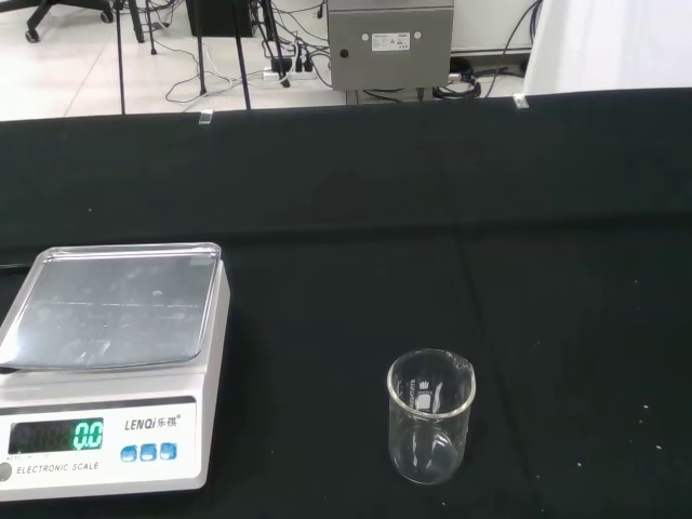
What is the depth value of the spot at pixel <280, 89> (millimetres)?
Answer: The spot at pixel <280, 89> sits about 2313 mm away.
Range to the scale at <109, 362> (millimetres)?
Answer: Roughly 558 mm.
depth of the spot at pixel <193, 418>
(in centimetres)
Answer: I'd say 54.3 cm.
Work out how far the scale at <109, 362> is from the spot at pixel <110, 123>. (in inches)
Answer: approx 21.5 in
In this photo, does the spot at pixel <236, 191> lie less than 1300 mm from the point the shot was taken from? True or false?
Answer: True.
